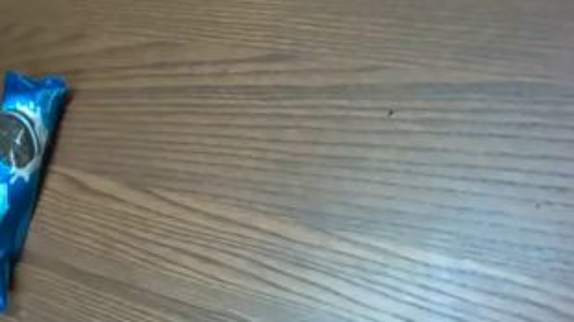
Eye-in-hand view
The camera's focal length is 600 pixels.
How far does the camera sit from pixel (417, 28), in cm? around 43.7 cm
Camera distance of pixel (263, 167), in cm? around 43.3 cm
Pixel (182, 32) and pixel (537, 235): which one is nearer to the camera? pixel (537, 235)
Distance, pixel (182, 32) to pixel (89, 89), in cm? around 9.2 cm
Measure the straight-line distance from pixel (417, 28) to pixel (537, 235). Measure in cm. around 15.8 cm
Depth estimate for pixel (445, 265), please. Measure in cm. around 38.8 cm
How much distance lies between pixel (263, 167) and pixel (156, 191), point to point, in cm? around 8.5 cm
